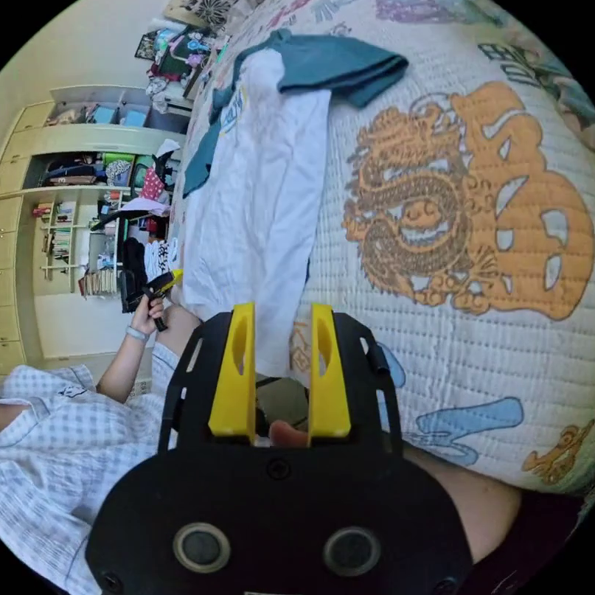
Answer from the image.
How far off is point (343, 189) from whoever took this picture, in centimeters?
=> 15.4 cm
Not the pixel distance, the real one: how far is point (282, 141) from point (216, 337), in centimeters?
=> 22.9 cm
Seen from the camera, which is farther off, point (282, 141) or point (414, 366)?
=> Point (282, 141)
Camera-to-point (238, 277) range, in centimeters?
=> 27.2 cm
